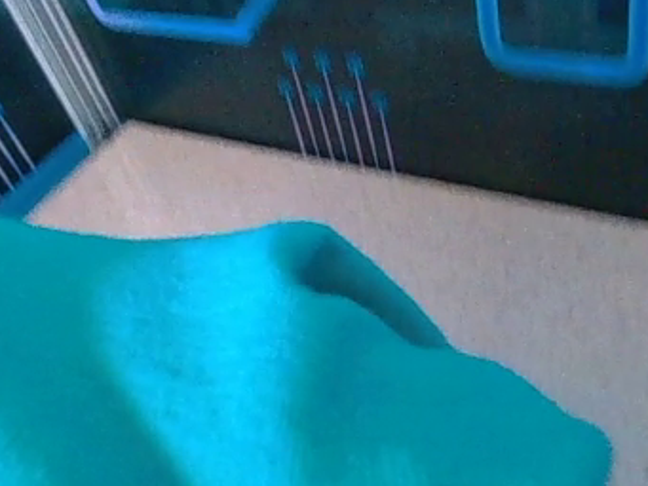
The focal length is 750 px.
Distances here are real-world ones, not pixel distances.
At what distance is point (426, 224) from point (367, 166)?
0.11 metres

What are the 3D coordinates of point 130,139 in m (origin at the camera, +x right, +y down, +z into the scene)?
(-0.237, -0.128, 0.909)

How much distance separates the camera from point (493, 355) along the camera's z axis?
22.71 inches

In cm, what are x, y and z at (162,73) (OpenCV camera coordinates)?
(-18.5, -19.5, 84.2)

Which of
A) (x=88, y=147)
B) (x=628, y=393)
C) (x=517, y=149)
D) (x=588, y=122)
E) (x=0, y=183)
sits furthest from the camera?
(x=88, y=147)

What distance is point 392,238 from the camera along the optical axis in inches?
27.10

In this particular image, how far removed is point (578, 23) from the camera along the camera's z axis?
1.741 ft

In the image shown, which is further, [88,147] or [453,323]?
[88,147]

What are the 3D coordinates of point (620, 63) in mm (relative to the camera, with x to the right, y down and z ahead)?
(220, -133, 536)

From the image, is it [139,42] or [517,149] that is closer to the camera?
[517,149]

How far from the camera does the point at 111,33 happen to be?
840mm

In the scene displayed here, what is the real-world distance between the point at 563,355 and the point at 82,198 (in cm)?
55.1

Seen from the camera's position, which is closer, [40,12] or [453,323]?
[453,323]

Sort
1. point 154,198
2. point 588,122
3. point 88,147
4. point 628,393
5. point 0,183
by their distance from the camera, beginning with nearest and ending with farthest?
point 628,393 → point 588,122 → point 154,198 → point 0,183 → point 88,147

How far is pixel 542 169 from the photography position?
0.65 m

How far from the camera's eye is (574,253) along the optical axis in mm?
625

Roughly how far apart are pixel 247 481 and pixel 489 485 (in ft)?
0.08

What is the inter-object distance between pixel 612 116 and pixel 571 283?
13.9 centimetres

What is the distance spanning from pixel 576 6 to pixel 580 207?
7.87 inches

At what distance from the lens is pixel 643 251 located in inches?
24.02

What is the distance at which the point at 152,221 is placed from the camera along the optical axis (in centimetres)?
78.9

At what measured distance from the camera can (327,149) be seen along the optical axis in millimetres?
782

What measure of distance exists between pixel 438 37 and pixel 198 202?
1.050ft
